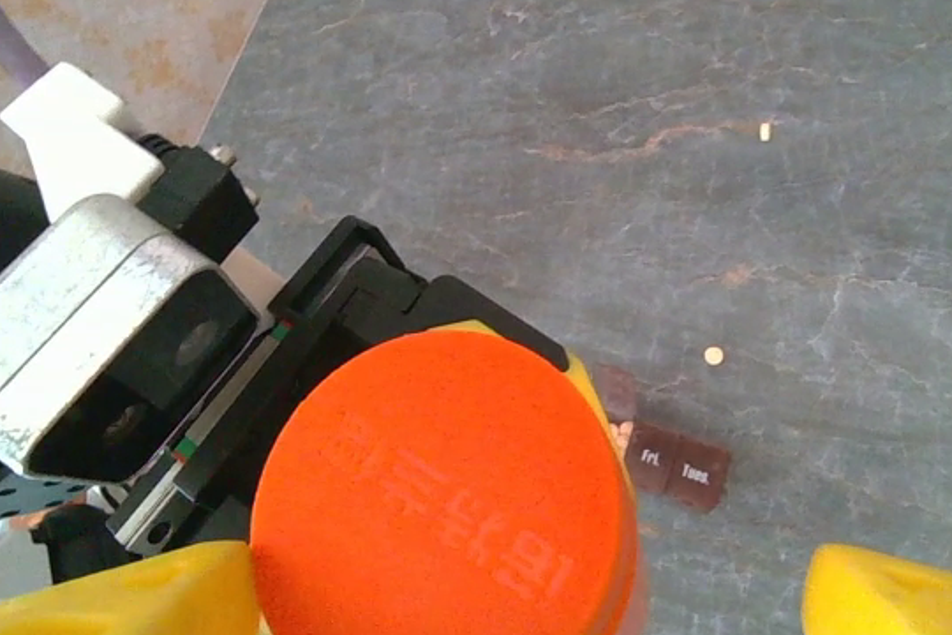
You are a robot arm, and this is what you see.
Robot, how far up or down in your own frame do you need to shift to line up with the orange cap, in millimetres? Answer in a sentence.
From the hand camera's perspective, the orange cap is offset from the gripper centerline by 11 millimeters up.

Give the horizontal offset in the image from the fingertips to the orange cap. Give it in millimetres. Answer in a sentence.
For the fingers to line up with the orange cap, the hand should shift 11 millimeters left.

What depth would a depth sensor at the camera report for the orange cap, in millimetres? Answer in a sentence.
The distance from the camera to the orange cap is 86 millimeters.

